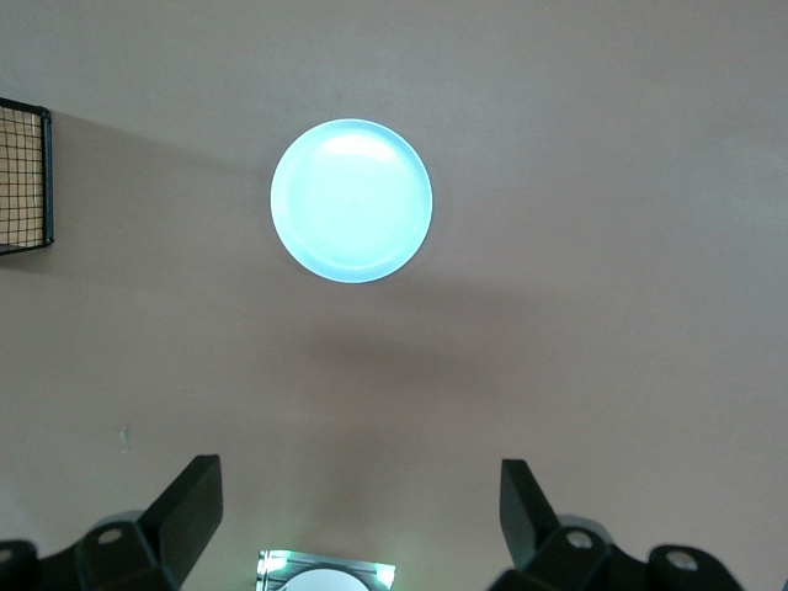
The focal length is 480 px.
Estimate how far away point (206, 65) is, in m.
0.526
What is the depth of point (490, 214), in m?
0.569
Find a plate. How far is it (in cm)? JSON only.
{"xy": [351, 191], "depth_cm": 55.8}
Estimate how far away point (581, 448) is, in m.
0.643
